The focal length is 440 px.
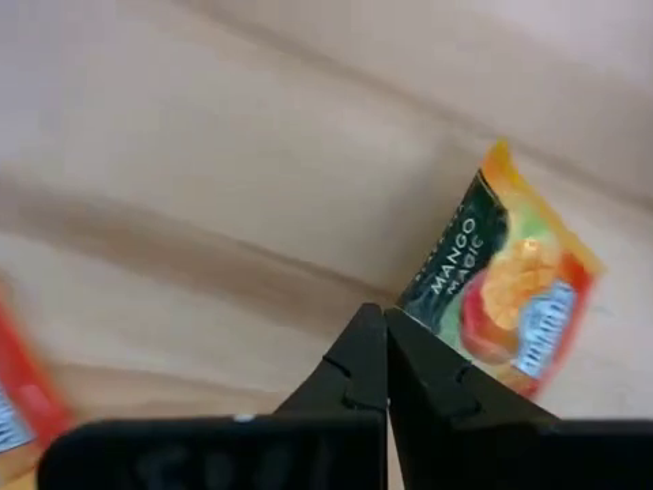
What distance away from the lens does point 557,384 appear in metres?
0.162

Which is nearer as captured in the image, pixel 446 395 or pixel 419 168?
pixel 446 395

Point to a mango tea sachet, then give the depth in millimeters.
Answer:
(506, 289), 127 millimeters

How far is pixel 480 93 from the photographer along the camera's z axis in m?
0.130

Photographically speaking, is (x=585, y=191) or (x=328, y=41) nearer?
(x=328, y=41)

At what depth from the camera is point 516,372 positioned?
133mm

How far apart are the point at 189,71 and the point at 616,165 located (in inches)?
5.42

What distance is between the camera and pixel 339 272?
0.447 ft

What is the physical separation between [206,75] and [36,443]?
0.114 metres

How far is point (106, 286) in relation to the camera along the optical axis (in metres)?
0.126

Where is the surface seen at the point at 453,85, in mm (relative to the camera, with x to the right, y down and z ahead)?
(38, -47, 128)

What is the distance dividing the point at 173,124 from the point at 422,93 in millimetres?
70

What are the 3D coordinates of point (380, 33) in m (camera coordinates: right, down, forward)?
(0.015, -0.059, 0.121)

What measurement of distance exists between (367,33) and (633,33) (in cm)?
8.7

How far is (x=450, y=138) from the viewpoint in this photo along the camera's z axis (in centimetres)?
13.2

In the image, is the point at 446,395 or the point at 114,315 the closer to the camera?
the point at 446,395

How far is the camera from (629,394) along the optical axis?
6.68 inches

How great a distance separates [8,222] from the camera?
118mm
